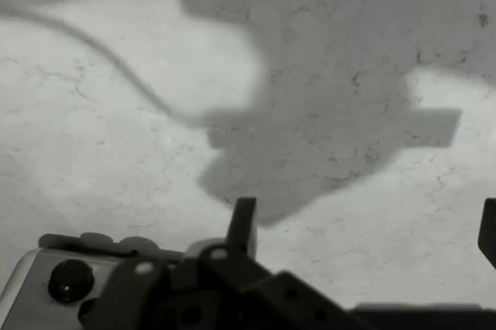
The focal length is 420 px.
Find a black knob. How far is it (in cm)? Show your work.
Position in the image: (71, 285)
Opposite edges: (66, 260), (74, 301)
Apparent size = √((74 − 66)² + (301 − 260)²) = 42 px
True size ≈ 3.0 cm
Depth = focal length × true size / apparent size = 420 × 3.0 / 42 = 30.0 cm
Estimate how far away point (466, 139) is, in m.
0.29
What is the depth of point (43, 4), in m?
0.22
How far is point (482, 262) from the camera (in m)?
0.40
